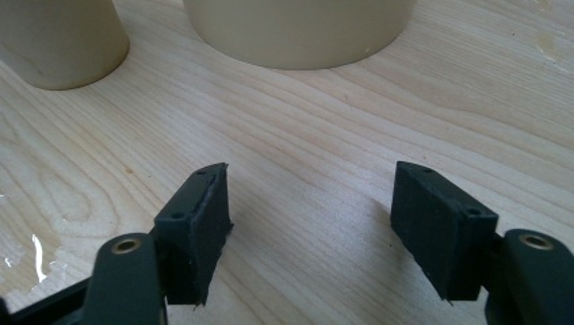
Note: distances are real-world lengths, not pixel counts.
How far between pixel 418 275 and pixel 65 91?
0.559 ft

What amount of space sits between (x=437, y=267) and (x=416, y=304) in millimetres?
31

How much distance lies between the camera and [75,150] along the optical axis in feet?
0.40

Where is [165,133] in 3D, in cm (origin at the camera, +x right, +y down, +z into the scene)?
(-5.2, -1.2, 12.7)

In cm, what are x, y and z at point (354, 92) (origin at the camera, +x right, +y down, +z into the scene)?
(3.2, -3.3, 13.9)

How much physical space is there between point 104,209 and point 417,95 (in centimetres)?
14.1

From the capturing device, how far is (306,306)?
9.2 cm

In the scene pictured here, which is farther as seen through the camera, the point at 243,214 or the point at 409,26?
the point at 409,26

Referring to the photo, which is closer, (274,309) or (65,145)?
(274,309)

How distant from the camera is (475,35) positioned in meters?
0.16

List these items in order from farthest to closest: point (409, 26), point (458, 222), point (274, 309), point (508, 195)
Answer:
point (409, 26), point (508, 195), point (274, 309), point (458, 222)

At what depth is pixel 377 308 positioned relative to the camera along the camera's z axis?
9.2 centimetres

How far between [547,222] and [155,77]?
0.577 ft

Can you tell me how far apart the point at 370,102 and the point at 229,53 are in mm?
75

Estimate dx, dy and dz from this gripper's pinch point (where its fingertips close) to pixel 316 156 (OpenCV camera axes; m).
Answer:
(0.003, -0.009, 0.009)

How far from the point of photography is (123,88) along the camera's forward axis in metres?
0.14

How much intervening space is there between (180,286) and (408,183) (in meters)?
0.06

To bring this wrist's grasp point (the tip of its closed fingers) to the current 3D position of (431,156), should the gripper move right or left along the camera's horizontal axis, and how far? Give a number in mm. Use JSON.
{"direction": "right", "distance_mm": 51}

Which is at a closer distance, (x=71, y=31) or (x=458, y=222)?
(x=458, y=222)

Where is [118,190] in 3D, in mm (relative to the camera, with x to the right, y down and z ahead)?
(-64, 11, 112)

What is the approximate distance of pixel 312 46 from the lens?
13.6 centimetres

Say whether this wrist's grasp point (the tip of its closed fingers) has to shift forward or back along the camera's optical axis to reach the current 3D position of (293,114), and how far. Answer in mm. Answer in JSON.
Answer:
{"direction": "forward", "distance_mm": 20}

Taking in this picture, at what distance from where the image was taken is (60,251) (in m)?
0.10

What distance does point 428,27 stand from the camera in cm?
16.4

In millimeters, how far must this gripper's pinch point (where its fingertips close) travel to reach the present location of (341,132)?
29

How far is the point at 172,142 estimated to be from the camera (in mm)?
124

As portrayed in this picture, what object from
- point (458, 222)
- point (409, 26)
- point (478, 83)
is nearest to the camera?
point (458, 222)
